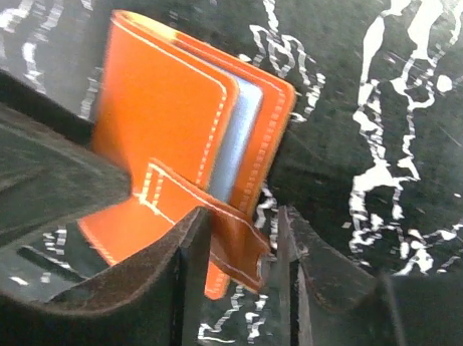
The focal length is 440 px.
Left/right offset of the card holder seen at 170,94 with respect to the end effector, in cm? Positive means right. -2.5
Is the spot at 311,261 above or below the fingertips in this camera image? below
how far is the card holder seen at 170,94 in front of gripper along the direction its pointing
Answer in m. 0.037
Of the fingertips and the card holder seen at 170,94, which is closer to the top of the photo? the card holder seen at 170,94
